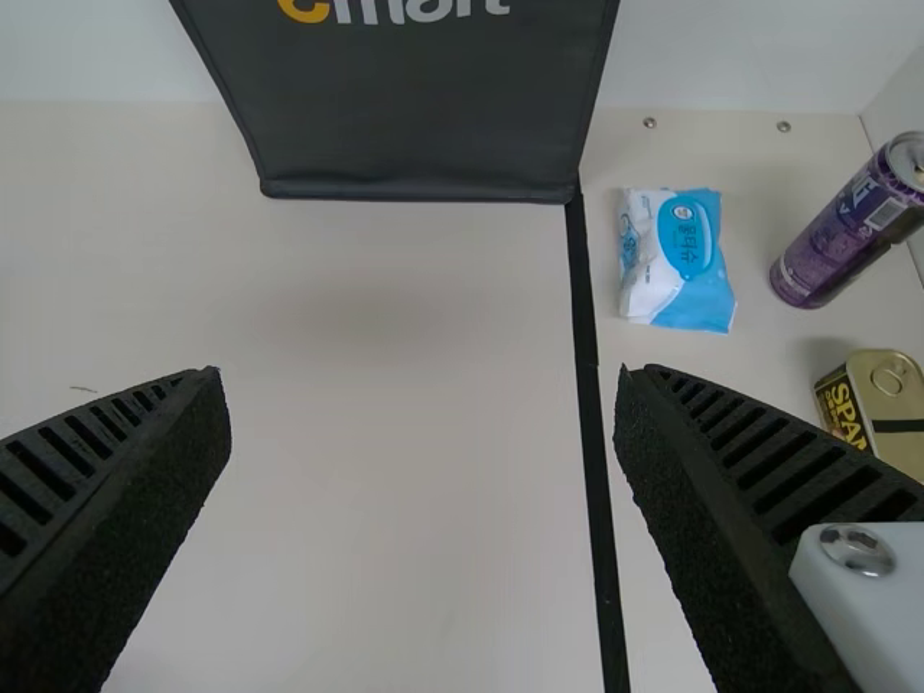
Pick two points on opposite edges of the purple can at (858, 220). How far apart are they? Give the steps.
Actual size ≈ 5.4 cm
Edges: (832, 197), (889, 249)
Apparent size = sqrt((889 - 832)^2 + (249 - 197)^2) = 77 px
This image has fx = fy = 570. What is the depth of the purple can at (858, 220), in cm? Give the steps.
Depth = focal length * actual size / apparent size = 570 * 5.4 / 77 = 40.0 cm
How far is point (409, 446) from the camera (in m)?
0.439
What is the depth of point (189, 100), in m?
0.584
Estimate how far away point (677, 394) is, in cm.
10.0
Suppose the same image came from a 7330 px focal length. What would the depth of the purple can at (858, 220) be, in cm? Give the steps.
Depth = focal length * actual size / apparent size = 7330 * 5.4 / 77 = 514.1 cm
